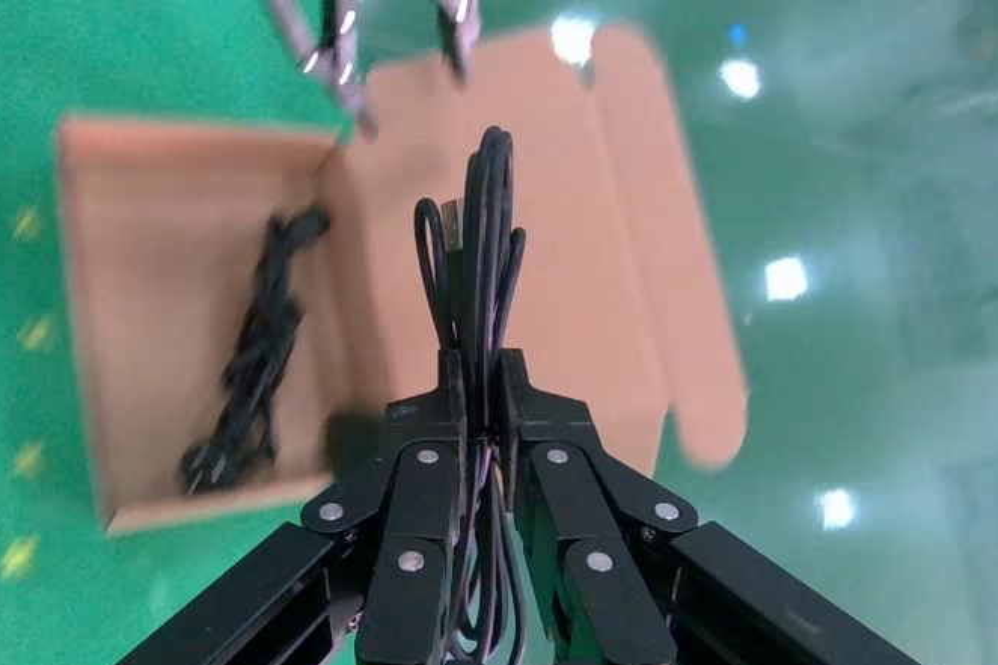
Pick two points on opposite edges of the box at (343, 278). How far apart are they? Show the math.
True size ≈ 41.1 cm
Opposite edges: (71, 309), (708, 238)
Size in pixels = √((708 − 71)² + (309 − 238)²) = 641 px
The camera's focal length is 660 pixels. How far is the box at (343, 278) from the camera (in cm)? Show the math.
Distance = focal length × true size ÷ size in pixels = 660 × 41.1 ÷ 641 = 42.3 cm
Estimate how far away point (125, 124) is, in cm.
40.8
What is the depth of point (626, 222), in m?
0.43
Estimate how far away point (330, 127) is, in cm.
54.2
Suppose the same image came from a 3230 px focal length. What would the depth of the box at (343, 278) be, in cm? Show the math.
Distance = focal length × true size ÷ size in pixels = 3230 × 41.1 ÷ 641 = 207.1 cm
